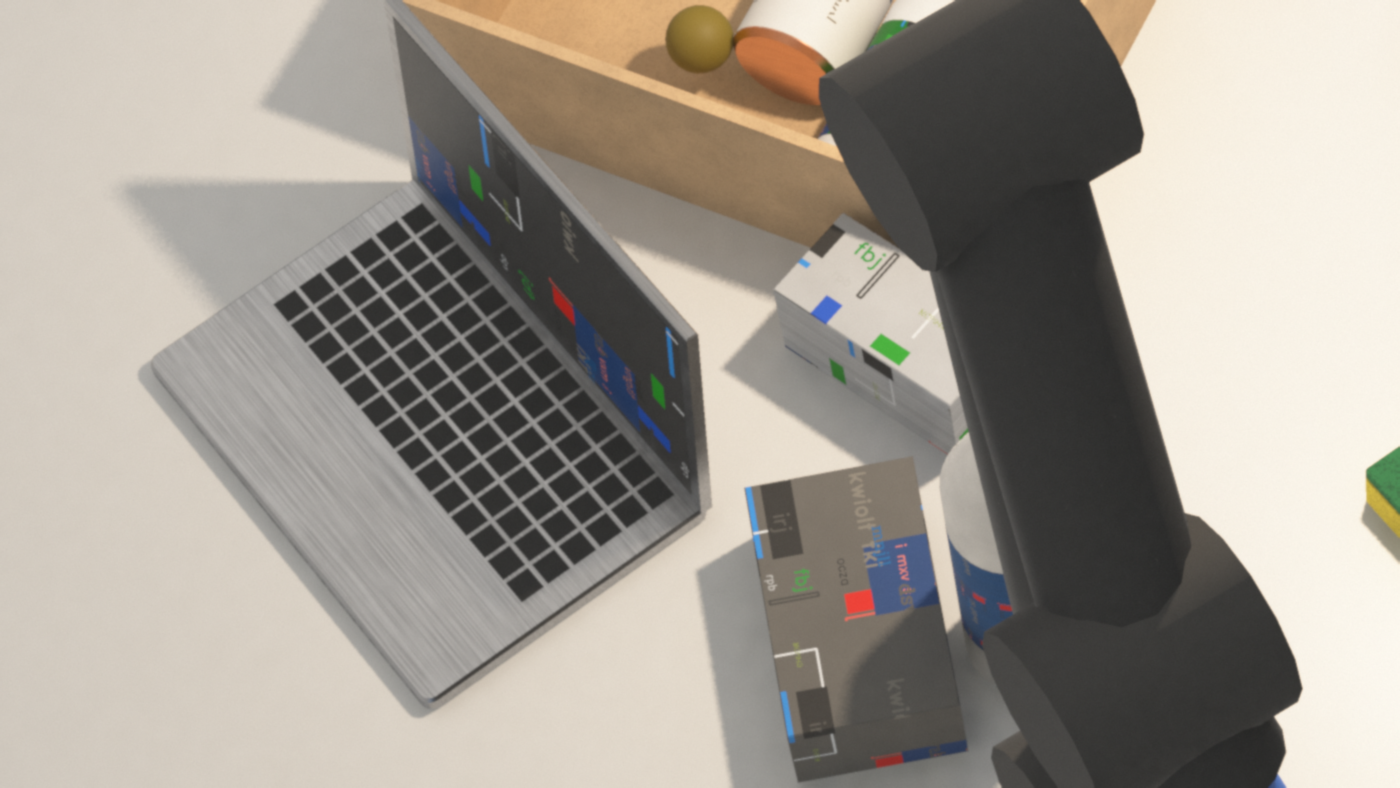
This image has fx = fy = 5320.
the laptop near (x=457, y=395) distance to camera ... 3.17 m
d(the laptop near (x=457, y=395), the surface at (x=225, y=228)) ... 0.20 m
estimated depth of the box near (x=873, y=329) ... 3.10 m
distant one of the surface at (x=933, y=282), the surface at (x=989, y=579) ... the surface at (x=989, y=579)
